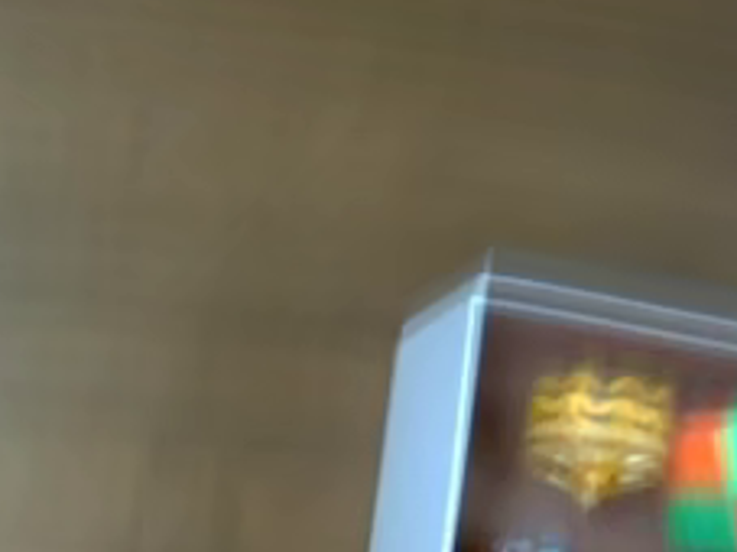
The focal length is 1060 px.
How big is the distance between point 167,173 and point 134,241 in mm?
32

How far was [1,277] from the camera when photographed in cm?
40.4

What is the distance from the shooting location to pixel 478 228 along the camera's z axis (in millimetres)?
454

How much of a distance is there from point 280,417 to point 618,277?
152mm

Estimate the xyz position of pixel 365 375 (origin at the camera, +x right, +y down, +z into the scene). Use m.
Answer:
(-0.003, 0.039, 0.428)

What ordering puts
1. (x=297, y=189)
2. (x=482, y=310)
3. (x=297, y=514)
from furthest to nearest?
(x=297, y=189), (x=297, y=514), (x=482, y=310)

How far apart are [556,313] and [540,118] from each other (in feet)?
0.459

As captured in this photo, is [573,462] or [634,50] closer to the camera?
[573,462]

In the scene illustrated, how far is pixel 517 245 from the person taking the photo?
45.6 centimetres

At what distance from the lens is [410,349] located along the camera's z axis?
0.410 meters

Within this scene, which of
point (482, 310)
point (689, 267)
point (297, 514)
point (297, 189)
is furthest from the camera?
point (689, 267)

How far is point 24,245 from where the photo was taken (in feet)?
1.342

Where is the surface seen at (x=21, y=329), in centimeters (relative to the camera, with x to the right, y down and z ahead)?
(-13.7, 2.1, 40.1)

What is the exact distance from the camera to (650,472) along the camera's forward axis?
42.7 cm

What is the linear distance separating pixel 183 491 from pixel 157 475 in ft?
0.039

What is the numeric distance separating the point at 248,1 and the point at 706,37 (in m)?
0.201

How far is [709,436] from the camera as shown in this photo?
1.332 feet

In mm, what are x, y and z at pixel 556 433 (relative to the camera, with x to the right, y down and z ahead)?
(68, 60, 421)

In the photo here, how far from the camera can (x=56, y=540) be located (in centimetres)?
38.5

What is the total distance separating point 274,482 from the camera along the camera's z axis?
1.343 feet

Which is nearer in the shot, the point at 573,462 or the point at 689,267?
the point at 573,462

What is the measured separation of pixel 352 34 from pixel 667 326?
7.25 inches

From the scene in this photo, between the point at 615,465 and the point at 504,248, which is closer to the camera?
the point at 615,465
